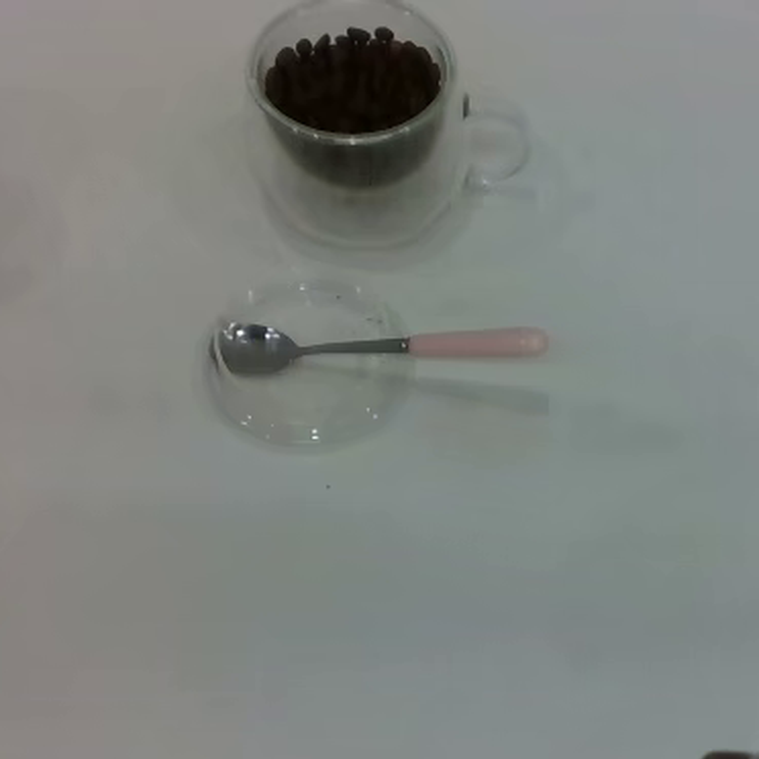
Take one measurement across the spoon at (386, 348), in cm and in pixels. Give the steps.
Physical span ≈ 14.2 cm
Opposite edges: (217, 348), (545, 348)
Span in pixels = 545 − 217 = 328 px
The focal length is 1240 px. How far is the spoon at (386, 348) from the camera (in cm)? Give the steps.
Depth = focal length × physical span / span in pixels = 1240 × 14.2 / 328 = 53.7 cm
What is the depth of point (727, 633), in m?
0.495
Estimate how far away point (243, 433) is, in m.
0.522
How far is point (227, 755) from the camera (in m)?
0.458
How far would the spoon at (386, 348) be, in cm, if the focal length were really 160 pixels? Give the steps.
Depth = focal length × physical span / span in pixels = 160 × 14.2 / 328 = 6.9 cm
